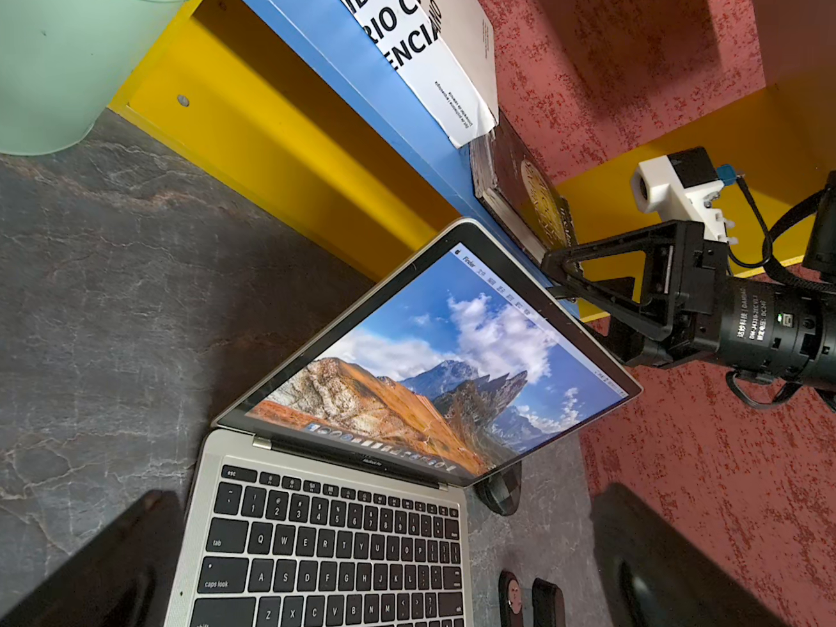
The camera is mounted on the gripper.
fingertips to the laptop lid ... 0.21 metres.
